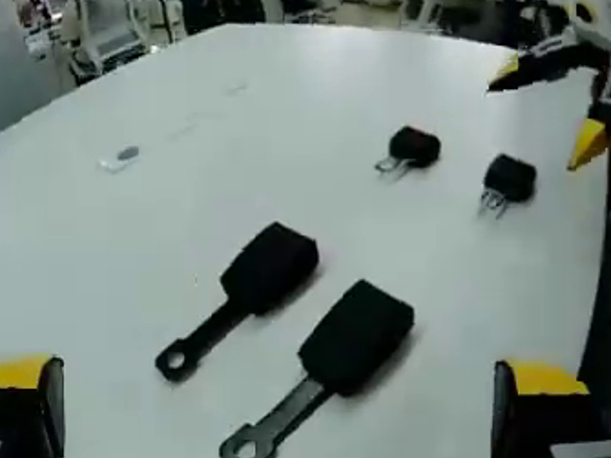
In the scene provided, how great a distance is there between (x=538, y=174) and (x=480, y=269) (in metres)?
0.169

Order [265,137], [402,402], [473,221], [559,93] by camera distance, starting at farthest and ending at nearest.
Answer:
[559,93], [265,137], [473,221], [402,402]

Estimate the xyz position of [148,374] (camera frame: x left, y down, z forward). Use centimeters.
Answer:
(9.9, 9.8, 22.6)

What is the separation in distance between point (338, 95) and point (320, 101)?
32 mm

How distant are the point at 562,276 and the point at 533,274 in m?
0.029

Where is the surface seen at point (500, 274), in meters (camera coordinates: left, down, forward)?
(-0.154, 0.040, 0.277)

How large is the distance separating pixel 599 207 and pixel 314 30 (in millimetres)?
692

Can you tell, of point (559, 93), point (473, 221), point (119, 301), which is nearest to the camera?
point (119, 301)

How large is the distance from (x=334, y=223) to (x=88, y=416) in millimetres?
242

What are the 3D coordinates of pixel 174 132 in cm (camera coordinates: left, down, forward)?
(16.5, -11.9, 45.4)

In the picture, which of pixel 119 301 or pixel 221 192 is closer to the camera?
pixel 119 301

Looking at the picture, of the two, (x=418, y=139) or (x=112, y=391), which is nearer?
(x=112, y=391)

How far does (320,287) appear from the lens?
0.916ft

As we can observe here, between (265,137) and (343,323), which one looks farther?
(265,137)

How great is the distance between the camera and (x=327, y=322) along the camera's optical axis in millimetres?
228

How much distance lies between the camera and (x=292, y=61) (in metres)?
0.626

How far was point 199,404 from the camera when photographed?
21.4 cm

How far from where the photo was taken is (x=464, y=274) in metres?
0.280

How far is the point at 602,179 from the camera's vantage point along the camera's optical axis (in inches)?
13.97

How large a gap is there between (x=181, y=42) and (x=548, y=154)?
2.503ft

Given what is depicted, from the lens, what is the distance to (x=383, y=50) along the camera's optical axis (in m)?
0.664

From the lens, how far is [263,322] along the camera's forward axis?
0.849 feet

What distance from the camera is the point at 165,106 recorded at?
1.689ft
